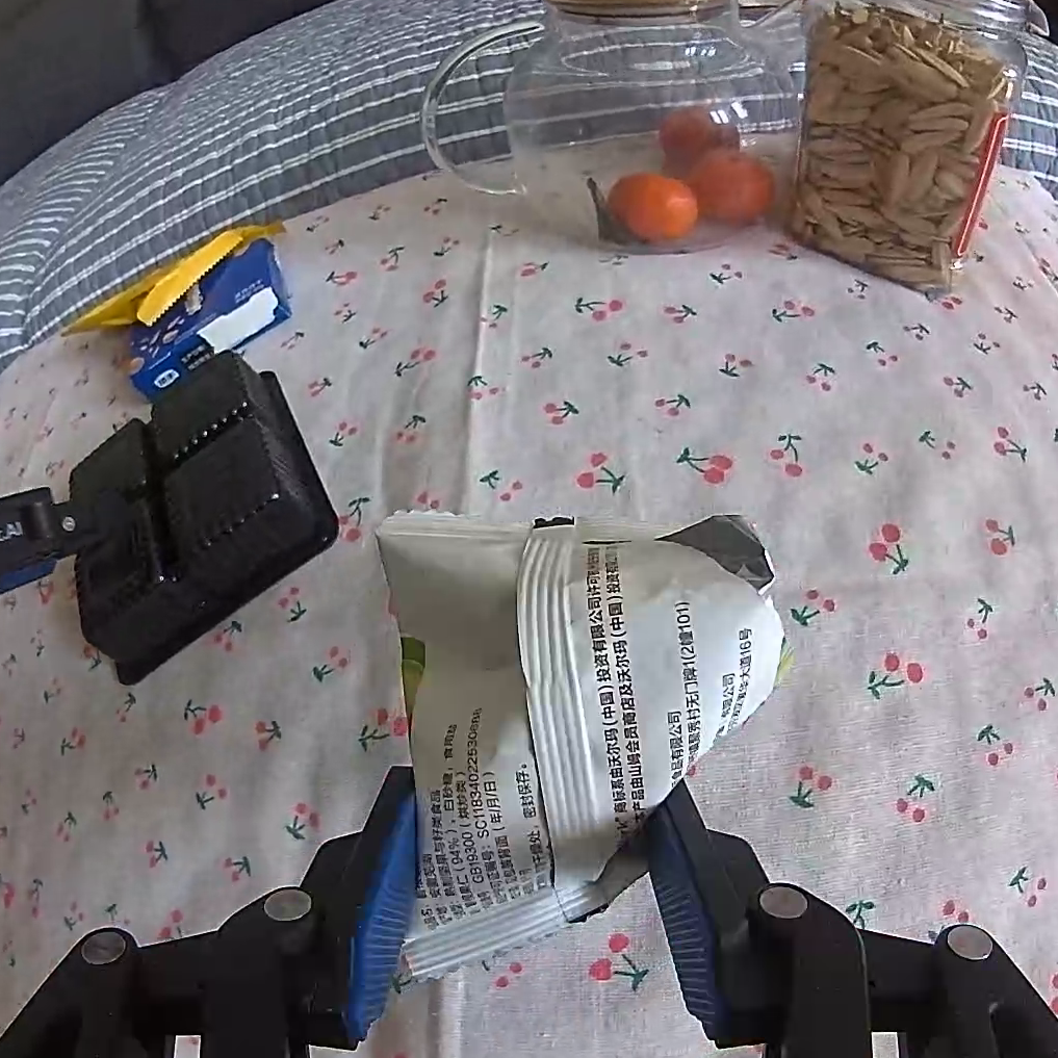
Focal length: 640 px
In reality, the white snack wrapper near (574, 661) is 2.3 inches wide.
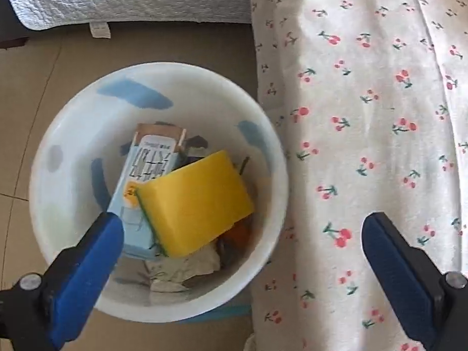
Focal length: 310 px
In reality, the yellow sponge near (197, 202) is 2.3 inches wide.
